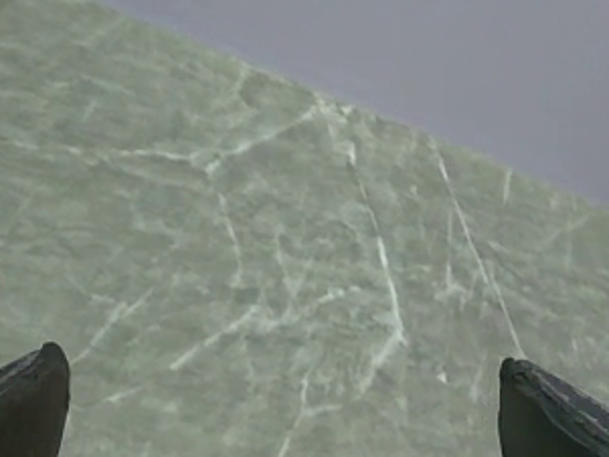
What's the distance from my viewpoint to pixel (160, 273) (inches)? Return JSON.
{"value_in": 19}

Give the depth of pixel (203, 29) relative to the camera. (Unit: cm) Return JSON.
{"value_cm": 69}

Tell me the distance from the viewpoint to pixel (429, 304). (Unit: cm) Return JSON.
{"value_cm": 59}

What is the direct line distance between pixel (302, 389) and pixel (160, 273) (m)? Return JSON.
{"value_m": 0.11}

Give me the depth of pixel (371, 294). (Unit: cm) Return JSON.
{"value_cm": 57}

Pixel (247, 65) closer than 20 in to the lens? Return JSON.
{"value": false}

